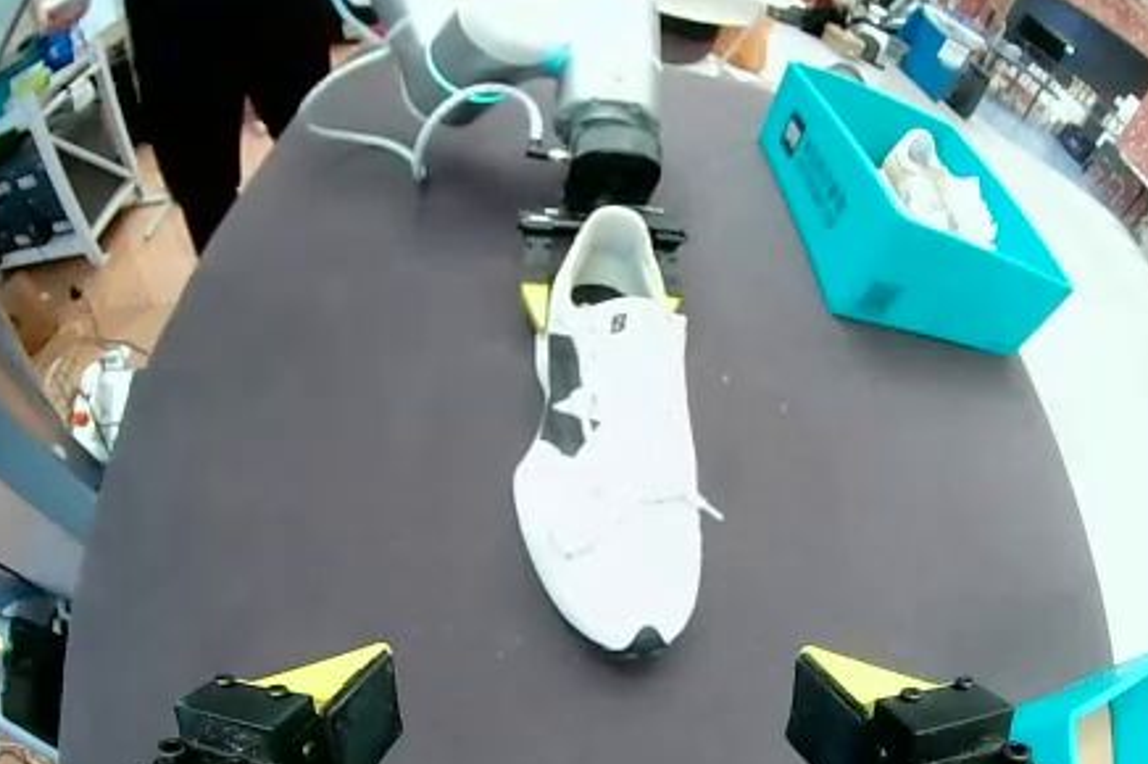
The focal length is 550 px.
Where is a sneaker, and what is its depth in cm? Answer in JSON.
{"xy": [606, 499], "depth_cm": 30.7}
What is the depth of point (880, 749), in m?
0.069
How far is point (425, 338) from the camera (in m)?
0.421
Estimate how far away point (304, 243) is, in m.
0.453
